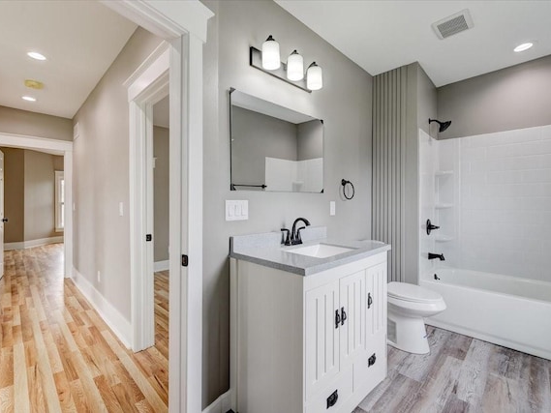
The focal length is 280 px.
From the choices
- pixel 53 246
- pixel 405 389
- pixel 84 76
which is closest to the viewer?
pixel 405 389

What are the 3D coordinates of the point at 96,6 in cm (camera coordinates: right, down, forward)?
(-123, -138, 191)

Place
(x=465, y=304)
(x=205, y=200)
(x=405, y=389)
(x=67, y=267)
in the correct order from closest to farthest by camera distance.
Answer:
1. (x=205, y=200)
2. (x=405, y=389)
3. (x=465, y=304)
4. (x=67, y=267)

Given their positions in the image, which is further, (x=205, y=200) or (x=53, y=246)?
(x=53, y=246)

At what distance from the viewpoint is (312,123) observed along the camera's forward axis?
2164 mm

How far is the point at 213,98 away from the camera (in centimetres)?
152

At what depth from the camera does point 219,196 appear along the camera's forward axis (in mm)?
1560

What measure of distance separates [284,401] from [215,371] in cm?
44

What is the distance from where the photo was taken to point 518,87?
276 centimetres

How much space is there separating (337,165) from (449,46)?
4.77ft

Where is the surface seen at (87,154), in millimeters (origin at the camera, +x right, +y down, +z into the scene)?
(-2302, -643, 3427)

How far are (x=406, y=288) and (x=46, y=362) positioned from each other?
9.37 ft

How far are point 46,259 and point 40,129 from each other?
9.30ft

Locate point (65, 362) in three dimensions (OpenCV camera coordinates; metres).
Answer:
(-1.55, 1.15, 2.06)

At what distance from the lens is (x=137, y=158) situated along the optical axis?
2157 millimetres

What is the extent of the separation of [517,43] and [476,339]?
2624 millimetres

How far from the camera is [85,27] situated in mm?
2153

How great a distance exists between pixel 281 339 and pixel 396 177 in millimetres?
2127

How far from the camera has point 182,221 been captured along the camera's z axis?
1402mm

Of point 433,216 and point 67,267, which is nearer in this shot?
point 433,216

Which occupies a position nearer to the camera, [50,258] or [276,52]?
[276,52]

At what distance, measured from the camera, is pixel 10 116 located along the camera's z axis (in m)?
3.87

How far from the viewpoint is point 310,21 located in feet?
6.76
